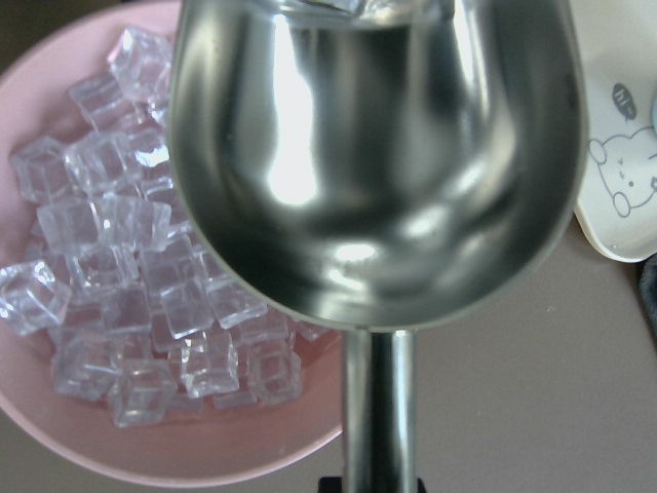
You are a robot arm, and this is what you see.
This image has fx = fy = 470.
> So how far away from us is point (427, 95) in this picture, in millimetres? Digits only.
139
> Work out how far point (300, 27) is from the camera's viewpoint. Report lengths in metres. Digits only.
0.136
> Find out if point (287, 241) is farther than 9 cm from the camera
yes
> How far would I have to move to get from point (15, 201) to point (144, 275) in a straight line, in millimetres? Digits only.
63
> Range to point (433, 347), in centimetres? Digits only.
30.3
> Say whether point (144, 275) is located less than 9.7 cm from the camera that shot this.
no
